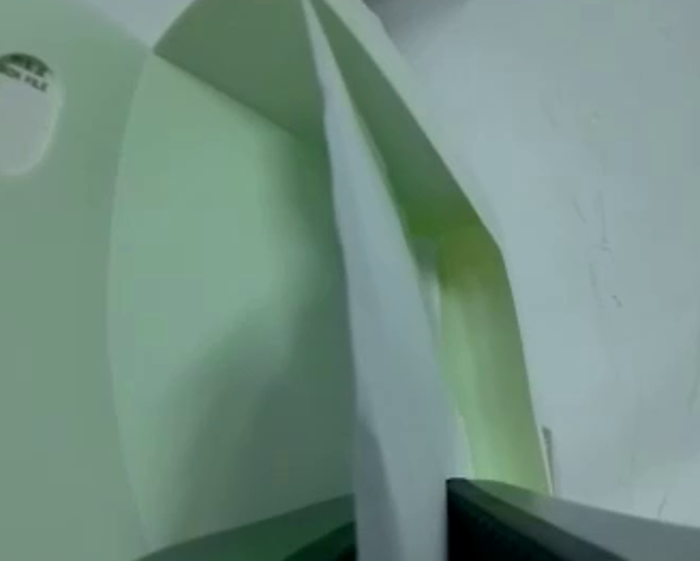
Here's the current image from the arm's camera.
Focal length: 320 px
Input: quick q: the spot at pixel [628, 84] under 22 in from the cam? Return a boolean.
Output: True
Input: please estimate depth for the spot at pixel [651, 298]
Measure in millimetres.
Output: Approx. 324 mm
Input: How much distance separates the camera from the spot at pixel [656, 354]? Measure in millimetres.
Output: Approx. 350 mm
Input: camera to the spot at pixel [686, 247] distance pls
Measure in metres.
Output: Approx. 0.277 m
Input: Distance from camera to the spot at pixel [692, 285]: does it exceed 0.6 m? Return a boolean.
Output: False
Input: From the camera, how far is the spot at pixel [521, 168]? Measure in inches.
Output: Approx. 13.4 in
